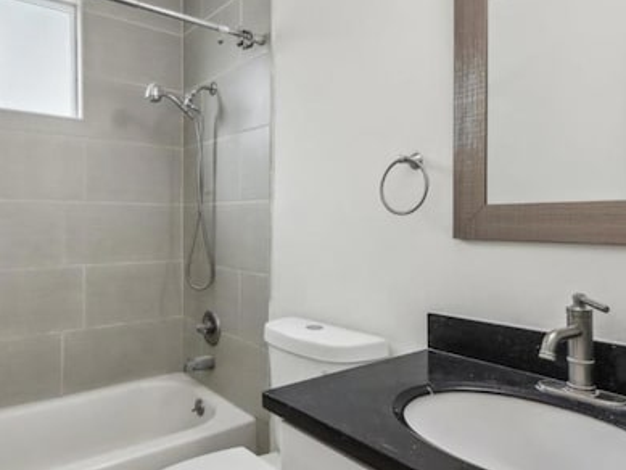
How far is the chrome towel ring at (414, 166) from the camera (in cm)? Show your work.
Edges: (404, 154), (404, 216)
Physical size ≈ 17.2 cm
Size in pixels = 216 − 154 = 62 px
Focal length ≈ 470 px
Distance = focal length × physical size ÷ size in pixels = 470 × 17.2 ÷ 62 = 130.4 cm
